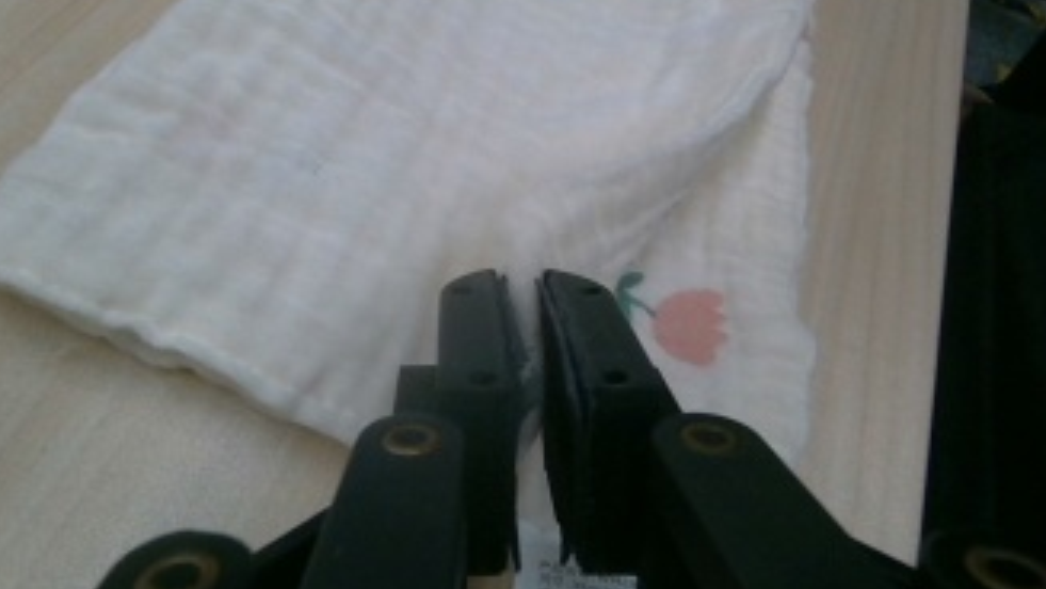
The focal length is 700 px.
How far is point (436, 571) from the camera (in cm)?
5.3
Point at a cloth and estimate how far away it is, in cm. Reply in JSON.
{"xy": [446, 88], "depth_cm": 15.3}
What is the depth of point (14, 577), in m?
0.099
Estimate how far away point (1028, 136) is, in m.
0.253
